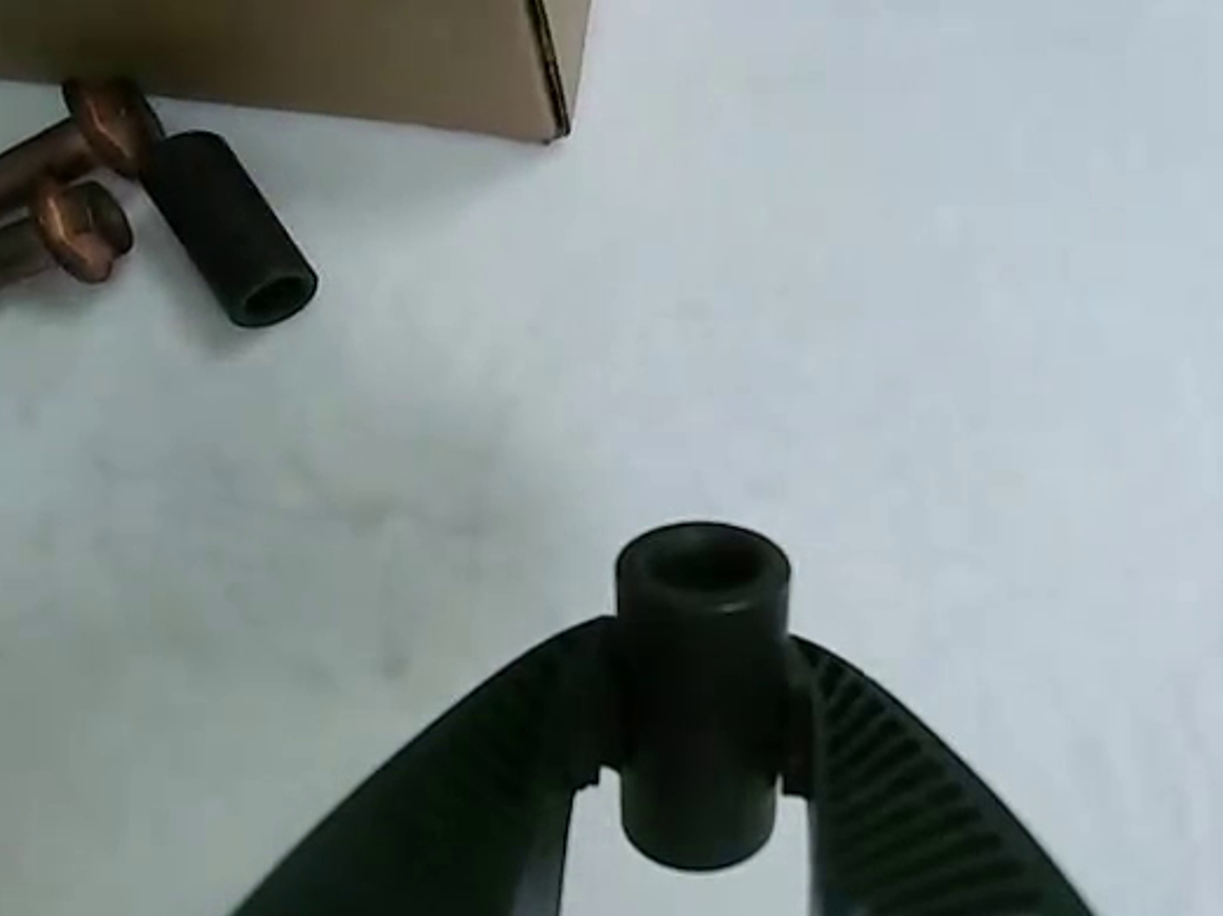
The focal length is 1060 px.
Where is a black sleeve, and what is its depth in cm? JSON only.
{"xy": [703, 689], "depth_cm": 12.1}
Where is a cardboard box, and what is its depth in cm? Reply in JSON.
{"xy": [268, 41], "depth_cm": 19.9}
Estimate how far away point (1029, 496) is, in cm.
20.9
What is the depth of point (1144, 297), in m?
0.217
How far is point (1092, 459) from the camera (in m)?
0.210
